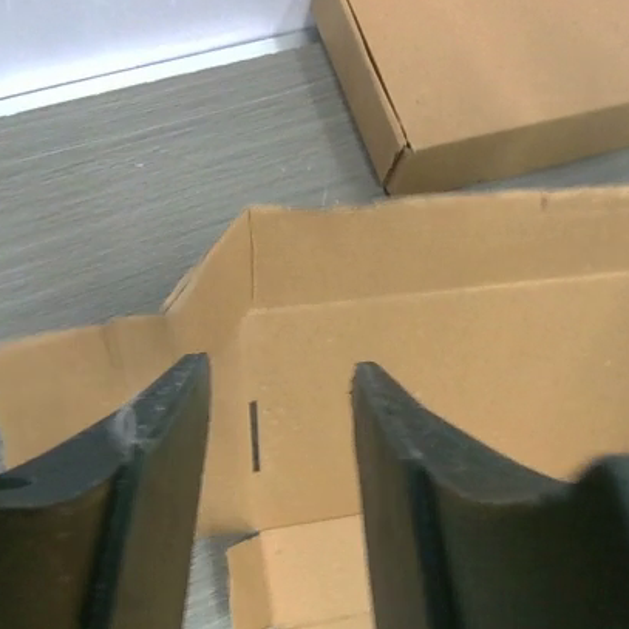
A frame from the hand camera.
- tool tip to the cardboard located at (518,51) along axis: 36 centimeters
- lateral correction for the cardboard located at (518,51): right: 18 centimeters
